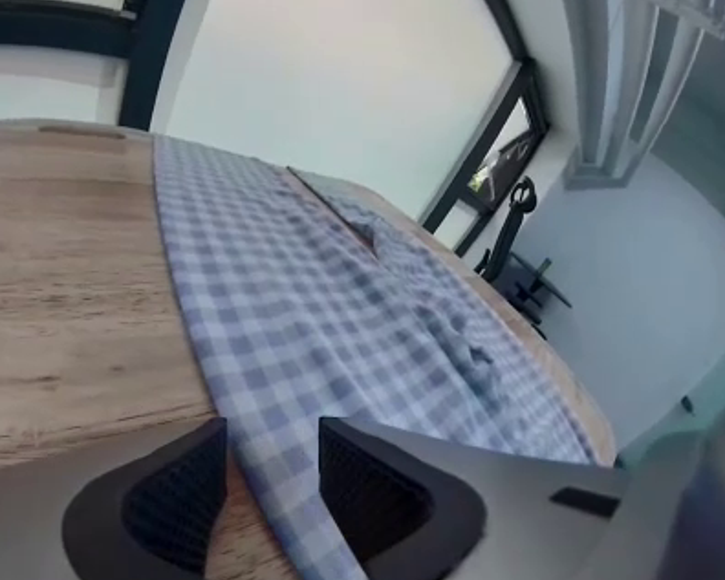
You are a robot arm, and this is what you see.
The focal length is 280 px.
**What's the as-the-crow-flies distance from pixel <528, 222> to the pants near <330, 313>?**
~319.1 cm

**Estimate the distance between the camera and pixel <304, 299>.**
~20.1 cm

**Compute the norm of the vector from pixel <182, 370> to pixel <77, 211>.**
~15.4 cm

**how far away is the pants near <330, 313> from the camera in this shot**
~20.6 cm

